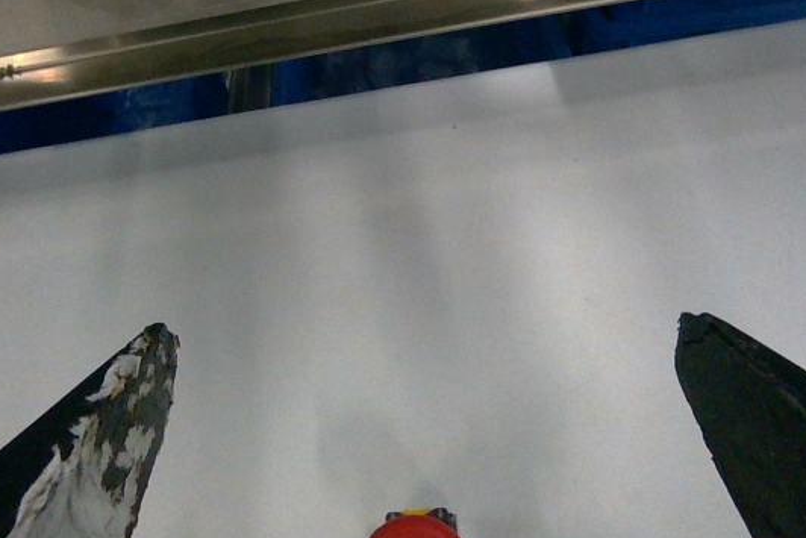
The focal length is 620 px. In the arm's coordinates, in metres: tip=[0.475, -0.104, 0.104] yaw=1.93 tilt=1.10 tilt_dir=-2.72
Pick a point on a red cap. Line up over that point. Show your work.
Red cap: at (421, 531)
Where the gripper would land: (467, 483)
Gap right in the picture ≈ -0.014 m
Gap up in the picture ≈ -0.021 m
Picture right, in the arm's axes = (cos(yaw), sin(yaw)) = (cos(1.93), sin(1.93)) = (-0.352, 0.936)
Picture up, in the arm's axes = (-sin(yaw), cos(yaw)) = (-0.936, -0.352)
Move = gap right × picture right + gap up × picture up = -0.014 × (-0.352, 0.936) + (-0.021) × (-0.936, -0.352) = (0.025, -0.006) m
Goal = tip + move = (0.475, -0.104) + (0.025, -0.006) = (0.500, -0.110) m
Length of the move = √(0.025² + (-0.006)²) = 0.026 m
Already lined up (within 0.02 m)? 0.026 ≥ 0.02, so no
